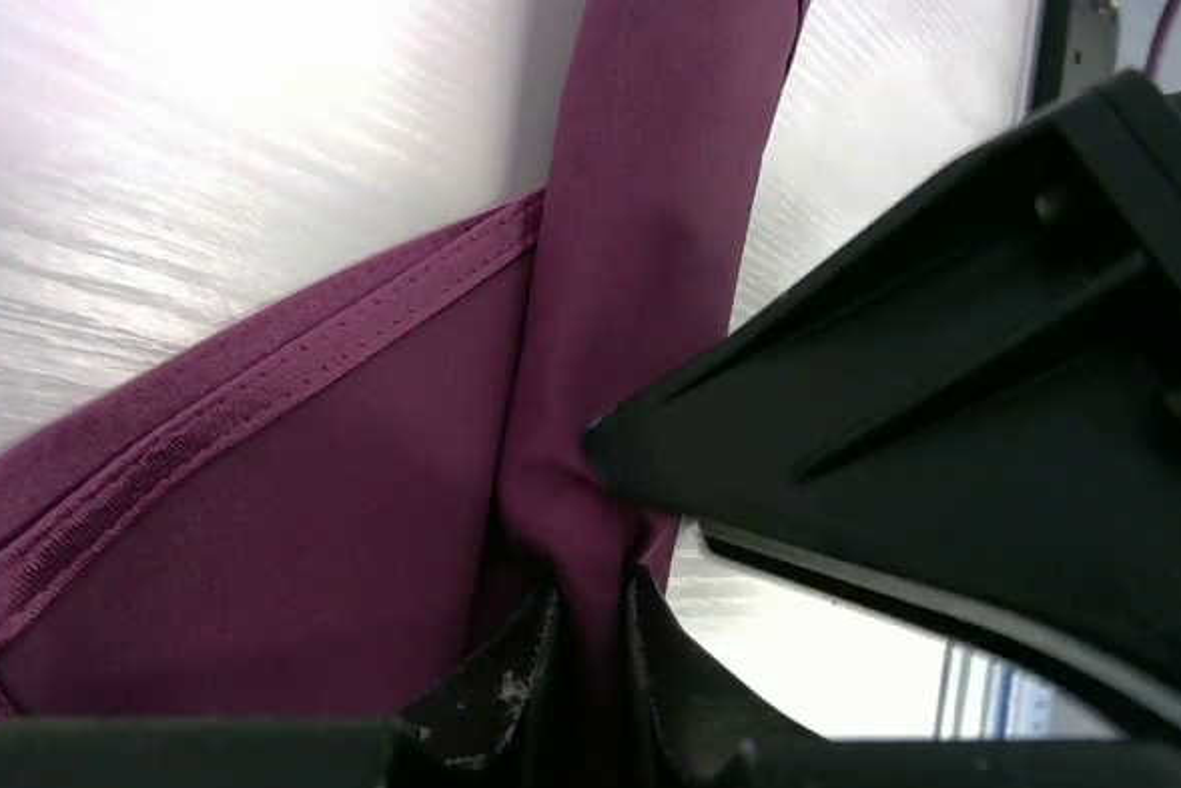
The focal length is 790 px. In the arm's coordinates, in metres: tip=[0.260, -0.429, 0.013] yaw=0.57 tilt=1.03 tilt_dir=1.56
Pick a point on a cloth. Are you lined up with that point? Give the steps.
Cloth: pixel (285, 526)
Where the gripper would land, going straight down: (577, 580)
Offset right in the image ≈ -0.056 m
Offset up in the image ≈ 0.016 m
Image right, in the arm's axes = (cos(yaw), sin(yaw)) = (cos(0.57), sin(0.57)) = (0.842, 0.540)
Image up, in the arm's axes = (-sin(yaw), cos(yaw)) = (-0.540, 0.842)
Move = offset right × image right + offset up × image up = -0.056 × (0.842, 0.540) + 0.016 × (-0.540, 0.842) = (-0.056, -0.017) m
Target = tip + move = (0.260, -0.429) + (-0.056, -0.017) = (0.204, -0.446) m
Length of the move = √((-0.056)² + (-0.017)²) = 0.059 m
Lined up (within 0.02 m)? 0.059 ≥ 0.02, so no
